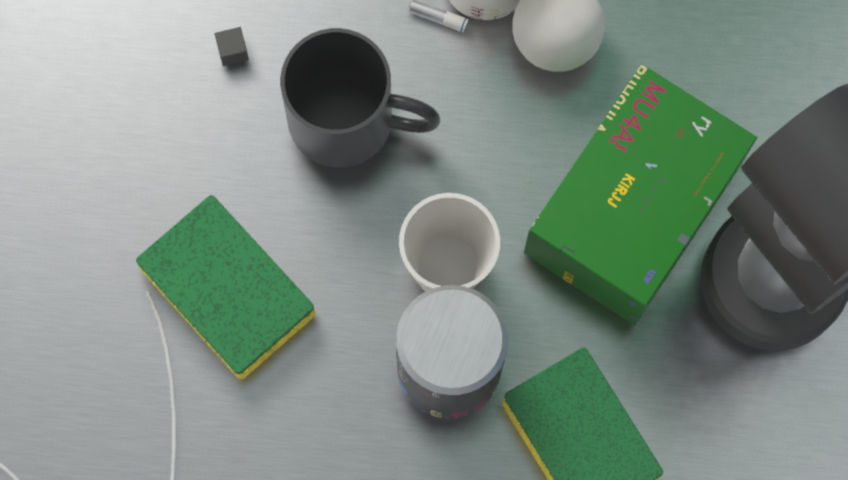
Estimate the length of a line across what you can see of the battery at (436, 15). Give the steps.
True size ≈ 4.5 cm
Edge pixels: (409, 5), (466, 26)
Size in pixels = sqrt((466 - 409)^2 + (26 - 5)^2) = 61 px
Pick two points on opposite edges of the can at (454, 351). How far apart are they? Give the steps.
True size ≈ 7.2 cm
Edge pixels: (397, 351), (506, 351)
Size in pixels = 506 - 397 = 109 px
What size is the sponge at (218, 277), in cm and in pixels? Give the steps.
True size ≈ 11.4 cm
Edge pixels: (173, 227), (279, 345)
Size in pixels = sqrt((279 - 173)^2 + (345 - 227)^2) = 159 px
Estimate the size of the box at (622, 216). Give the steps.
True size ≈ 15.7 cm
Edge pixels: (576, 286), (699, 100)
Size in pixels = sqrt((699 - 576)^2 + (286 - 100)^2) = 223 px
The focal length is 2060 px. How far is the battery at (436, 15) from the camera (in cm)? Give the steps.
Distance = focal length * true size / size in pixels = 2060 * 4.5 / 61 = 152.0 cm
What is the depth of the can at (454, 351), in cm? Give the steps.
Distance = focal length * true size / size in pixels = 2060 * 7.2 / 109 = 136.1 cm
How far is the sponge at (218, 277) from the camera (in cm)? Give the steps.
Distance = focal length * true size / size in pixels = 2060 * 11.4 / 159 = 147.7 cm
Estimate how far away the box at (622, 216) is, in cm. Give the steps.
Distance = focal length * true size / size in pixels = 2060 * 15.7 / 223 = 145.0 cm
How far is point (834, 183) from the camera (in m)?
1.153
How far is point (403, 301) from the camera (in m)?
1.477
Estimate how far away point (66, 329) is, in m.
1.470
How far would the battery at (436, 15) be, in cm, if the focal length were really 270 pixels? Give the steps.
Distance = focal length * true size / size in pixels = 270 * 4.5 / 61 = 19.9 cm
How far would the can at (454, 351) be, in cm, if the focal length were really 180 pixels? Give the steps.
Distance = focal length * true size / size in pixels = 180 * 7.2 / 109 = 11.9 cm
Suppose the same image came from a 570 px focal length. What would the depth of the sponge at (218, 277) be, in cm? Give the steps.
Distance = focal length * true size / size in pixels = 570 * 11.4 / 159 = 40.9 cm
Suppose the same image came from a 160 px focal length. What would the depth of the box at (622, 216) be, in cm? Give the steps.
Distance = focal length * true size / size in pixels = 160 * 15.7 / 223 = 11.3 cm
